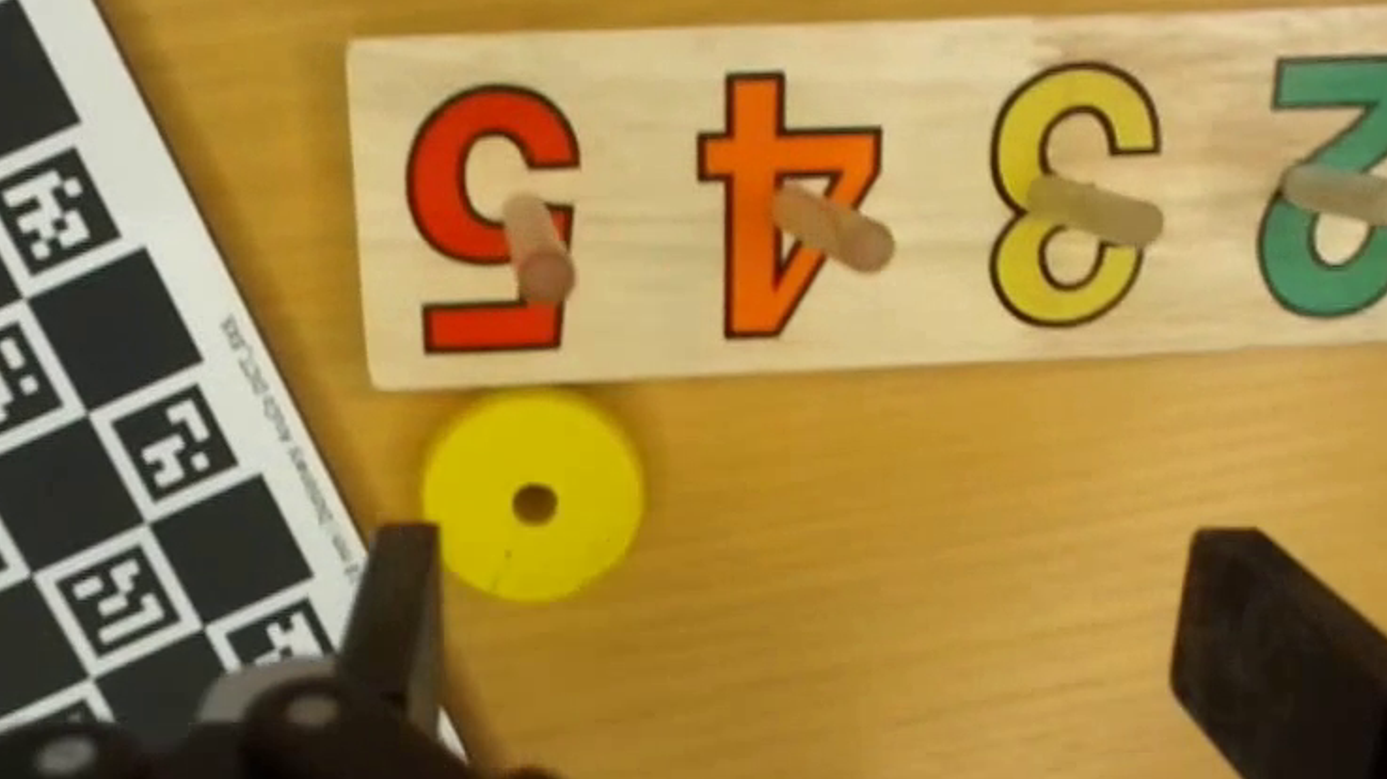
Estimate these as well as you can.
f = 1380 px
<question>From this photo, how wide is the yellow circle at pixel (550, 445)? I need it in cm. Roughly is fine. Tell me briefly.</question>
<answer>The breadth of the yellow circle at pixel (550, 445) is about 4 cm.</answer>
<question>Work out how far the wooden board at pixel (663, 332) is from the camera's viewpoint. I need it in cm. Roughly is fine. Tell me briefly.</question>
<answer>Along the camera's viewing axis, the wooden board at pixel (663, 332) is 22 cm out.</answer>
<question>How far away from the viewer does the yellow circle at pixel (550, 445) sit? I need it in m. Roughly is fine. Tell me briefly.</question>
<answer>Along the camera's viewing axis, the yellow circle at pixel (550, 445) is 0.22 m out.</answer>
